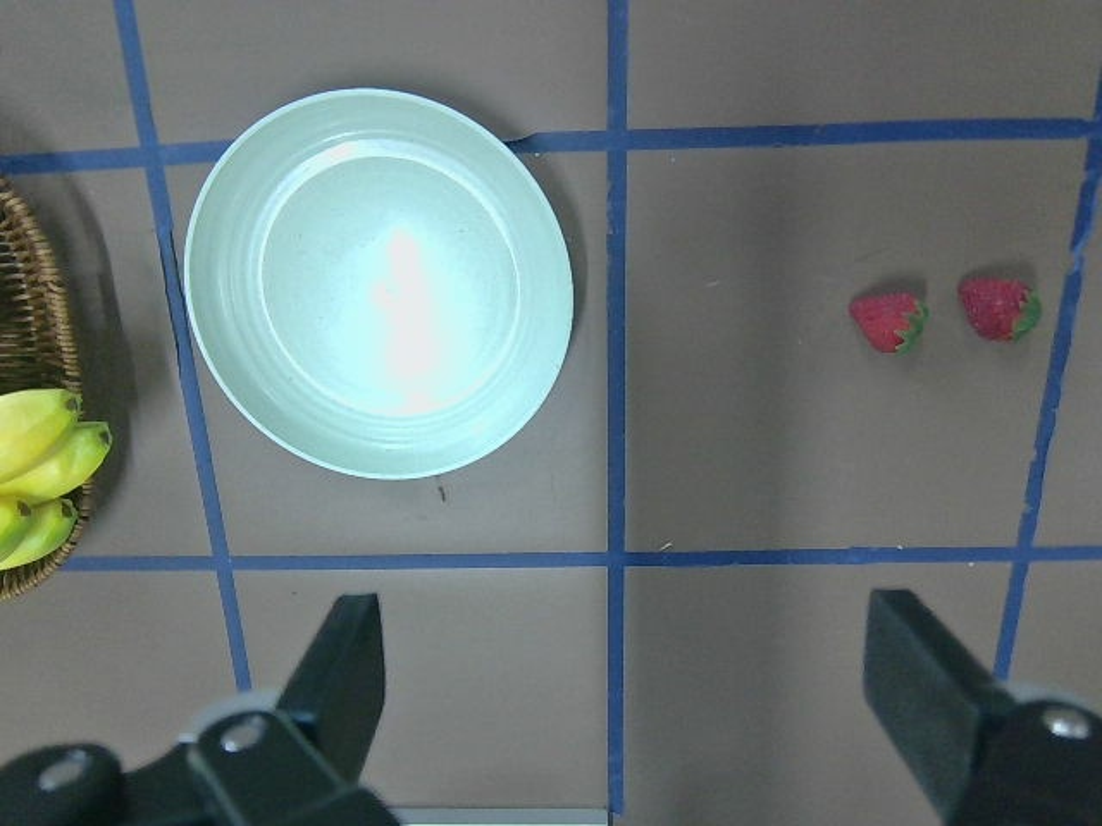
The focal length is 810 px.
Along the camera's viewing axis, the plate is 424 millimetres out.
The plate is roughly 194 millimetres across.
